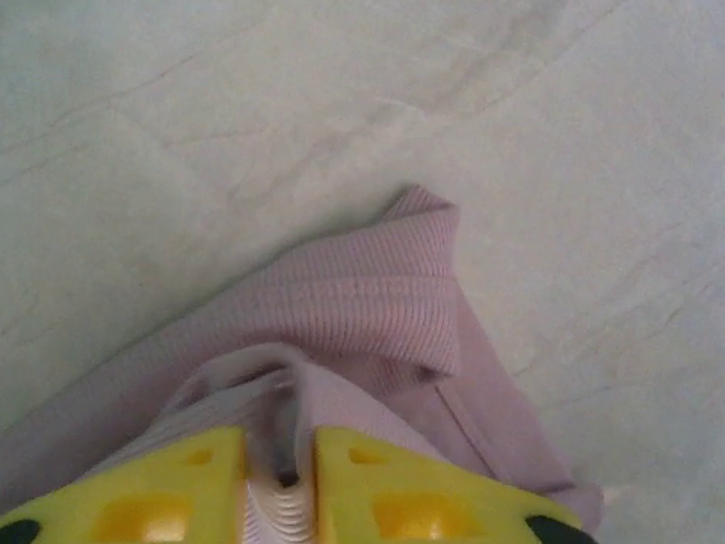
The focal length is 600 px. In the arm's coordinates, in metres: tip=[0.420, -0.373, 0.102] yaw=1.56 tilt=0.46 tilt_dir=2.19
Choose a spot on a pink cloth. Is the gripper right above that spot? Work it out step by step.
Pink cloth: at (369, 299)
Spot straight below the gripper: (280, 457)
Gap right in the image ~ 0.048 m
Gap up in the image ~ 0.005 m
Image right, in the arm's axes = (cos(yaw), sin(yaw)) = (cos(1.56), sin(1.56)) = (0.011, 1.000)
Image up, in the arm's axes = (-sin(yaw), cos(yaw)) = (-1.000, 0.011)
Move = gap right * image right + gap up * image up = 0.048 * (0.011, 1.000) + 0.005 * (-1.000, 0.011) = (-0.004, 0.048) m
New position = tip + move = (0.420, -0.373) + (-0.004, 0.048) = (0.416, -0.325) m
Length of the move = sqrt((-0.004)**2 + 0.048**2) = 0.048 m
Lined up (within 0.02 m)? 0.048 >= 0.02, so no
